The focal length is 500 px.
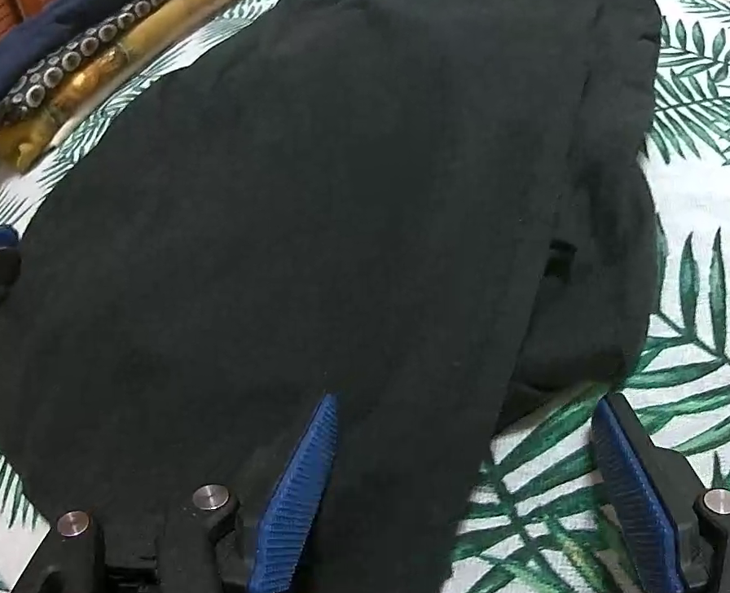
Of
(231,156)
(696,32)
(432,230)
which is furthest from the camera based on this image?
(696,32)

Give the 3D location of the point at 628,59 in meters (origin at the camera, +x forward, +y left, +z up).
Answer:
(0.191, -0.119, 0.111)

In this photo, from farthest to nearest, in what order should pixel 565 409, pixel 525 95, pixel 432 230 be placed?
pixel 525 95, pixel 432 230, pixel 565 409

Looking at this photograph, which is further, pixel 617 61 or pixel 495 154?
pixel 617 61

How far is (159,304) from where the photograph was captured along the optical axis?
0.164m

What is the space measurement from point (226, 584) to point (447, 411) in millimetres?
70

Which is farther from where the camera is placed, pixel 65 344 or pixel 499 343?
pixel 65 344

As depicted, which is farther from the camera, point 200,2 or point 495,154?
point 200,2

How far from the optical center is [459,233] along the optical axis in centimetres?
14.9

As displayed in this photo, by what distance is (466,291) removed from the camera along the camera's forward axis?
13.7 centimetres

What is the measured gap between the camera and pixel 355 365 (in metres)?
0.134

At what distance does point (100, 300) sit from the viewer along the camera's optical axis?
171 millimetres

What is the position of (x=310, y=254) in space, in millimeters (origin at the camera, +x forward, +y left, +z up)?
(161, 18, 13)

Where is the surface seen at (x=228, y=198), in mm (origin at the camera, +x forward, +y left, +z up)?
(187, 54, 37)

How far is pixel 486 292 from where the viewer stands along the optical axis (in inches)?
5.34

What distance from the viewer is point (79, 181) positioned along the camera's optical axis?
0.231 metres

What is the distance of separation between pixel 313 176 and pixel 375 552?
0.424 ft

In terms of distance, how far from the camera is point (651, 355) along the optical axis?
125mm

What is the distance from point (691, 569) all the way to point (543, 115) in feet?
0.532

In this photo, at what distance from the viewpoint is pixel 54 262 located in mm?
198

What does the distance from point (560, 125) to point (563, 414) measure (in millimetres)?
107

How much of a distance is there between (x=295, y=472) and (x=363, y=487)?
0.029 m

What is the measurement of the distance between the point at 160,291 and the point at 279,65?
134mm
